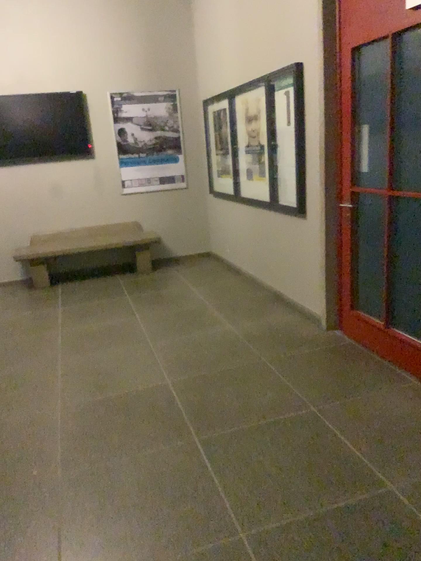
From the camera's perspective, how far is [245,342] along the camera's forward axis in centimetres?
359

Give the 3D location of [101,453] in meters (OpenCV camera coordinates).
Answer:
(-0.55, 0.91, 2.39)

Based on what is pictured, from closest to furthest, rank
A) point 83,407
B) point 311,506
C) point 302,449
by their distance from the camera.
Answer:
point 311,506 < point 302,449 < point 83,407

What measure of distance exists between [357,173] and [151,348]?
1.96 metres

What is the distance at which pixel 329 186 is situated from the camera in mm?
3350

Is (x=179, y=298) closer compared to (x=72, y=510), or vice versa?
(x=72, y=510)

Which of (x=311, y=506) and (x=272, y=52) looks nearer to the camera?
(x=311, y=506)

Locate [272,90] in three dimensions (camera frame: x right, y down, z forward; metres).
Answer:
(0.52, -1.54, 3.93)

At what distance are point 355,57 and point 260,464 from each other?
2.72 meters

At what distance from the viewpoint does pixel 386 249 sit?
292cm

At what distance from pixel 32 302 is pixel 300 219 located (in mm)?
2953

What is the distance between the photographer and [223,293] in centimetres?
470

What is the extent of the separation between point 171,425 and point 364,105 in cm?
241

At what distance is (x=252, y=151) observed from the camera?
4.56 meters

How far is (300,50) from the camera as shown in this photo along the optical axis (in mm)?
3469

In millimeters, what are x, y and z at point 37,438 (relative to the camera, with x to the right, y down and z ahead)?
(-946, 901, 2584)

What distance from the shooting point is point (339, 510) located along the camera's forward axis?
1.90 metres

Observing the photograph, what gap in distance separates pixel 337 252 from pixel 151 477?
2.05m

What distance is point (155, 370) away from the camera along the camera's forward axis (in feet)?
10.7

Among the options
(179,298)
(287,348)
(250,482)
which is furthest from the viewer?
(179,298)

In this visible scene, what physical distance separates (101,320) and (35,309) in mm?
922

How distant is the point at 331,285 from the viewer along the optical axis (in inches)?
140

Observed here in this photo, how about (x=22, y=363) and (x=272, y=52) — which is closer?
(x=22, y=363)
